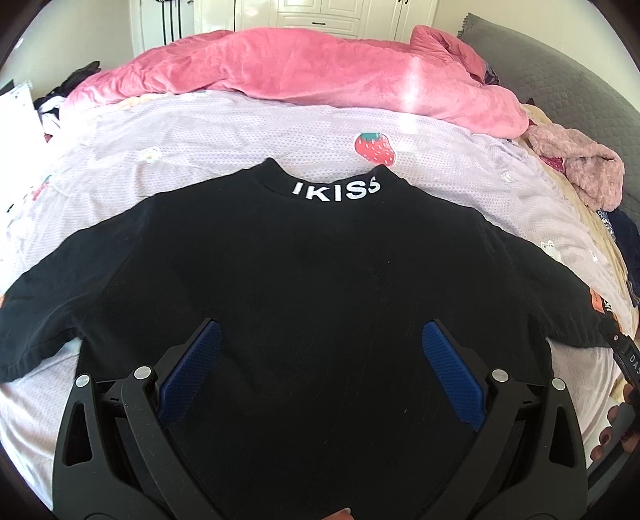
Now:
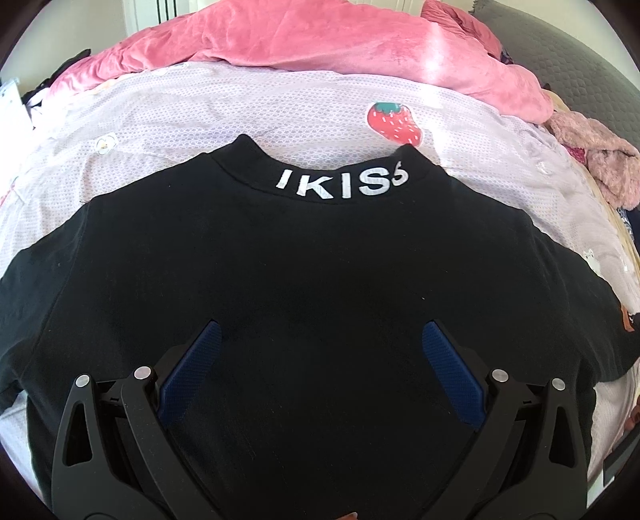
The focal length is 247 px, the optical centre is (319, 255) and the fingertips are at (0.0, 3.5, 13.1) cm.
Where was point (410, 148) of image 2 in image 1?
[383, 167]
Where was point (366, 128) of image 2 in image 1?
[353, 153]
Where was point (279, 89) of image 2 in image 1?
[288, 121]
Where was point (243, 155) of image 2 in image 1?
[270, 171]
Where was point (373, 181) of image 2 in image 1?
[355, 189]
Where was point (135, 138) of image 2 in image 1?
[178, 153]
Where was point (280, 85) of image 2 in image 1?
[289, 118]
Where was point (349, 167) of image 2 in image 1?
[340, 181]
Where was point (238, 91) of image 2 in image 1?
[257, 121]
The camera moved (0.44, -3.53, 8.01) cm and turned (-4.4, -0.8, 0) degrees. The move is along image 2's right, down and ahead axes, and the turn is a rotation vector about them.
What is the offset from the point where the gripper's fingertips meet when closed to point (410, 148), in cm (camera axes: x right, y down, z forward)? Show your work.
In image 1: (383, 167)
Lens distortion: too large to triangulate
Depth by eye ≈ 17.0 cm
Right of the camera ≈ 7.1 cm
Down from the camera ≈ -8.3 cm
Offset = (right, down, depth) - fingertips = (7.1, -8.3, 17.0) - (0.0, 3.5, 13.1) = (7.1, -11.8, 3.9) cm
Between the fingers? no
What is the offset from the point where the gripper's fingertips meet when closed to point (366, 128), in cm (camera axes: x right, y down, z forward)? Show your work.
In image 1: (353, 153)
Lens distortion: too large to triangulate
Depth by eye ≈ 20.3 cm
Right of the camera ≈ 4.3 cm
Down from the camera ≈ -11.7 cm
Offset = (right, down, depth) - fingertips = (4.3, -11.7, 20.3) - (0.0, 3.5, 13.1) = (4.3, -15.2, 7.2) cm
Between the fingers? no
